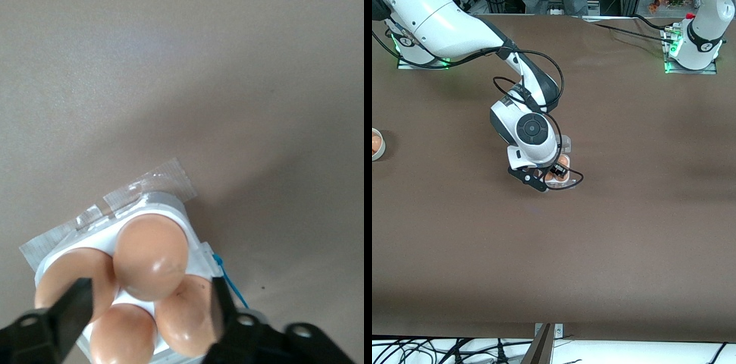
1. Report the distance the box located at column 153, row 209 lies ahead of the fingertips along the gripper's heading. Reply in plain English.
Approximately 0.9 cm.
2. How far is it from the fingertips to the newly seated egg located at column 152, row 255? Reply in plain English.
2.7 cm in a straight line.
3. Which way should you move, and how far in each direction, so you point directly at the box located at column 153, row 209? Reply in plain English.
Just 0.1 cm to the right and 4.4 cm up.
